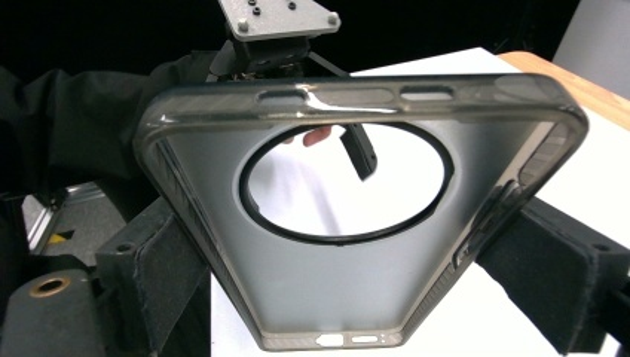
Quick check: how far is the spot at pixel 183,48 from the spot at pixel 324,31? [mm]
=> About 915 millimetres apart.
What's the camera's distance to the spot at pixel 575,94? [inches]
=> The depth is 19.1 inches.
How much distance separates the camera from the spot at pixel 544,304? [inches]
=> That's 2.8 inches.
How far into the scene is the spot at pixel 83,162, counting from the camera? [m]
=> Depth: 0.356 metres.
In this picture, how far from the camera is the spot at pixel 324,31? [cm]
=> The spot at pixel 324,31 sits about 18.3 centimetres away.
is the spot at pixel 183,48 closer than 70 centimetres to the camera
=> No
